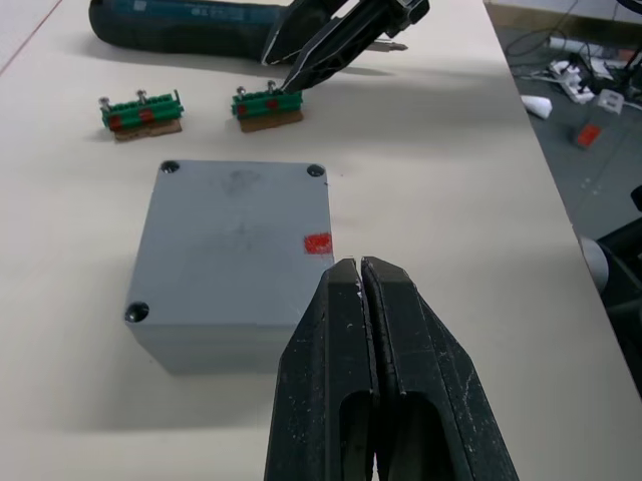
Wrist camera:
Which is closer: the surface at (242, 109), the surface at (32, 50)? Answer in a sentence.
Between the surface at (242, 109) and the surface at (32, 50), the one closer to the camera is the surface at (242, 109).
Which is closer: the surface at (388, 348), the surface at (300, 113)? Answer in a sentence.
Between the surface at (388, 348) and the surface at (300, 113), the one closer to the camera is the surface at (388, 348).
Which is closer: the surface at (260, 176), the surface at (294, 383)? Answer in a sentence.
Between the surface at (260, 176) and the surface at (294, 383), the one closer to the camera is the surface at (294, 383).
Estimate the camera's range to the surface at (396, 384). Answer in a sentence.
The surface at (396, 384) sits 5.9 cm from the camera.
